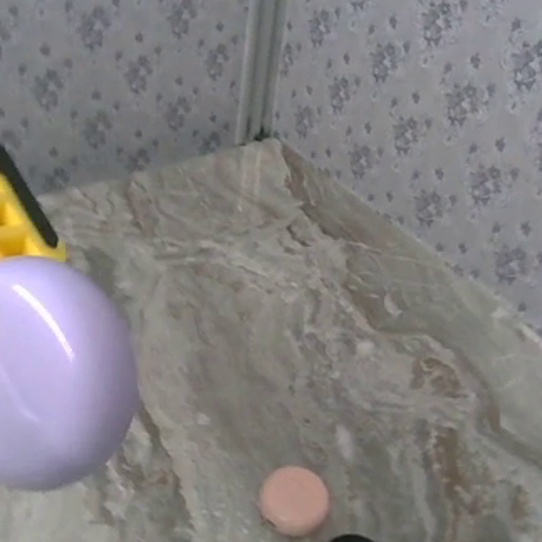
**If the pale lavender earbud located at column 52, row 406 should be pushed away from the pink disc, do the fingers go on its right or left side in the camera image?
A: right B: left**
A

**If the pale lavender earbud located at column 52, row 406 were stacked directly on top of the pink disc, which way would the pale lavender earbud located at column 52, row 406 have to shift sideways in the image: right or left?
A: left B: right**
B

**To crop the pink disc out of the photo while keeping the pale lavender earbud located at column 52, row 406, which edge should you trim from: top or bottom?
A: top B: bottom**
B

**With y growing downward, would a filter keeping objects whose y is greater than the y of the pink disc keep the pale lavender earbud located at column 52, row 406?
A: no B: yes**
A

